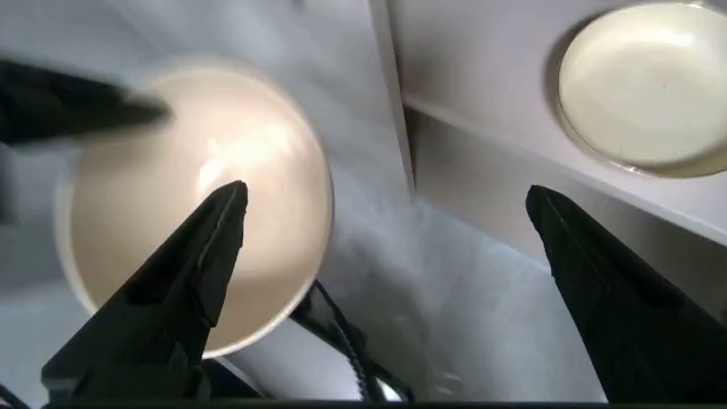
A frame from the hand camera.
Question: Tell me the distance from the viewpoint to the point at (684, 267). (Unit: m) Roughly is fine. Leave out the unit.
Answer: 0.48

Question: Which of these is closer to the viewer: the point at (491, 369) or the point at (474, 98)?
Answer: point at (474, 98)

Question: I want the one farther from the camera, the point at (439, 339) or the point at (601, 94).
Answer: point at (439, 339)

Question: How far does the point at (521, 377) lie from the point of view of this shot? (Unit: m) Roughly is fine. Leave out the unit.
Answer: 0.61

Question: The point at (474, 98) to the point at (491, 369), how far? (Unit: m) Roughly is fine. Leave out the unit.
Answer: 0.50

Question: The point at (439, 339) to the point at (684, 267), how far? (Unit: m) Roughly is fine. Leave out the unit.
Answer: 0.37

